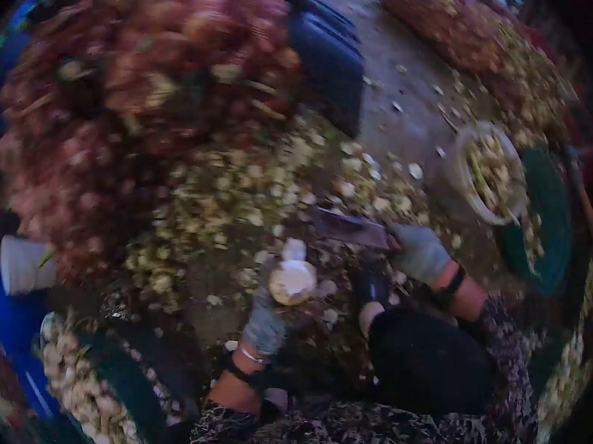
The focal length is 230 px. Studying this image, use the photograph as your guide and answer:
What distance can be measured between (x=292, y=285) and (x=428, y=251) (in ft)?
0.771

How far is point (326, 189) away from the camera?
0.655 metres

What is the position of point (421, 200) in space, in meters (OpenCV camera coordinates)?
(0.375, -0.065, 0.609)

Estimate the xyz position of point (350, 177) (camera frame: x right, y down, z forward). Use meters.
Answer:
(0.162, -0.131, 0.655)

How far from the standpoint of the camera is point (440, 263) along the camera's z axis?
1.058 ft

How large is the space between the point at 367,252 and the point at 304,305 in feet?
1.211

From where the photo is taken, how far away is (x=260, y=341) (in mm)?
269

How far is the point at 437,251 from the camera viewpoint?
33.0 cm

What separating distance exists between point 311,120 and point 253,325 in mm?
609

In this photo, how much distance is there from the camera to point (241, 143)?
0.621 m

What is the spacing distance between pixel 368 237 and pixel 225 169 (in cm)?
43.8

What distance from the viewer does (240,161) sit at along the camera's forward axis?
0.631m

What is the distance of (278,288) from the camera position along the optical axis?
0.869 ft

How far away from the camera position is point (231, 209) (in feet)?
2.070

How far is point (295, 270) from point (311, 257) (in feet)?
1.084

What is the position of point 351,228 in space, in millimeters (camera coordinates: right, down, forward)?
(82, 10, 338)

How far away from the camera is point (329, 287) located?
0.593 m
